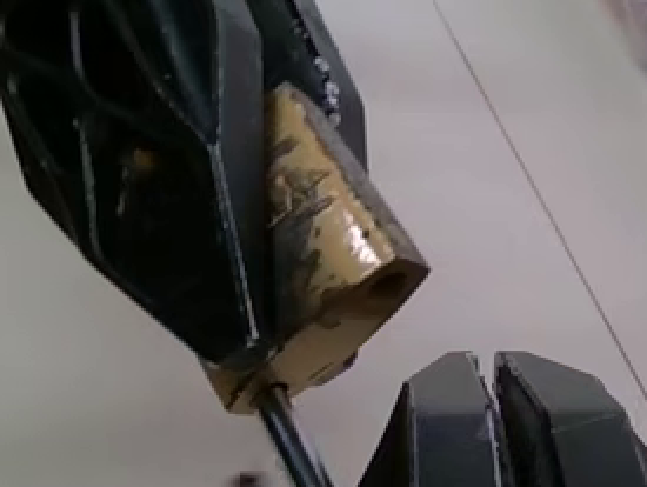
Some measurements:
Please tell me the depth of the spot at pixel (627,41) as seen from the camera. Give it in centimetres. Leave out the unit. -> 47.3
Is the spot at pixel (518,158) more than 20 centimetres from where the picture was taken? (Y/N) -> Y
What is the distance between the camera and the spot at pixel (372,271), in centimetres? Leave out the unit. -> 8.8
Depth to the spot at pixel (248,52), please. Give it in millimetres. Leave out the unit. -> 96
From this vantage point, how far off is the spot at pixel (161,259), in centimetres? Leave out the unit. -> 9.3
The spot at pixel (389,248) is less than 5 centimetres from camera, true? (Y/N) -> N
